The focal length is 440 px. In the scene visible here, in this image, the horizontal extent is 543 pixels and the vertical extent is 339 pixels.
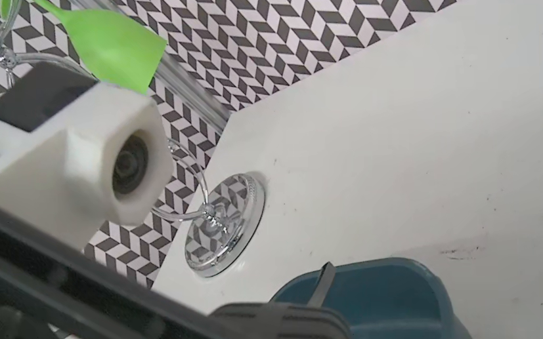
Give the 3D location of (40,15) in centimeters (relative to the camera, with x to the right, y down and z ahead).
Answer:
(-32.5, -19.6, 63.5)

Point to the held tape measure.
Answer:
[283, 334]

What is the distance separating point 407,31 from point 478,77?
5.95 inches

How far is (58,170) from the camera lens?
0.118 meters

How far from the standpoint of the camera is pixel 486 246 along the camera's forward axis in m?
0.314

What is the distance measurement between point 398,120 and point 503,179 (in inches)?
5.55

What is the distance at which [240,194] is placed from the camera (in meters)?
0.582

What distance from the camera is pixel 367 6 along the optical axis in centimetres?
56.8

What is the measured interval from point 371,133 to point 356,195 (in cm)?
7.6

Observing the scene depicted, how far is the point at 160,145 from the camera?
0.460ft

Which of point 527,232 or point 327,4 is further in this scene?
point 327,4

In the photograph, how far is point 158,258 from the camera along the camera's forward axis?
71.8 cm

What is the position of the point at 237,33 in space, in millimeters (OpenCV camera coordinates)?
(-52, -171, 668)

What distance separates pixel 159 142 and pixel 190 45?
23.98 inches

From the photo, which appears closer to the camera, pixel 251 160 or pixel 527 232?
pixel 527 232

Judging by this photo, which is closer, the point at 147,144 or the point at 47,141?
the point at 47,141

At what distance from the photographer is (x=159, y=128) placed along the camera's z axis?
13.9cm

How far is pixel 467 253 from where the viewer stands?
320 mm
